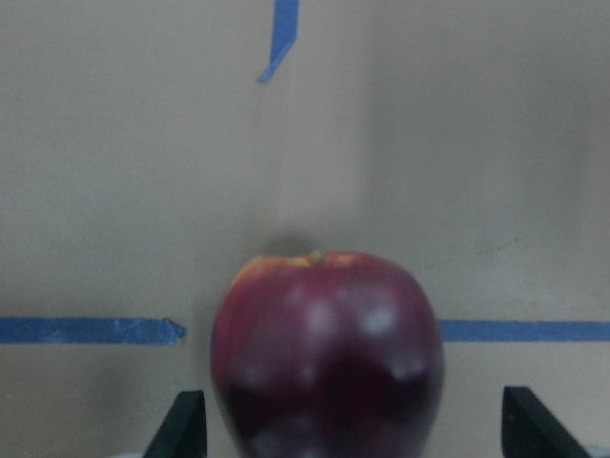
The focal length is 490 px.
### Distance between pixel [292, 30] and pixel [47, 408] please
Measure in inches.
The distance is about 6.8in.

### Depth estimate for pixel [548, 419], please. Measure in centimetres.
About 12.2cm.

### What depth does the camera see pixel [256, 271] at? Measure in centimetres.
Pixel [256, 271] sits about 19.2cm away.

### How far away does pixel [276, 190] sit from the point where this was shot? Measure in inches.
About 7.7in.

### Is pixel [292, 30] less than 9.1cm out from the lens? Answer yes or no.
no

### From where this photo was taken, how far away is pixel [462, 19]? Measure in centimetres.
I'd estimate 20.6cm.

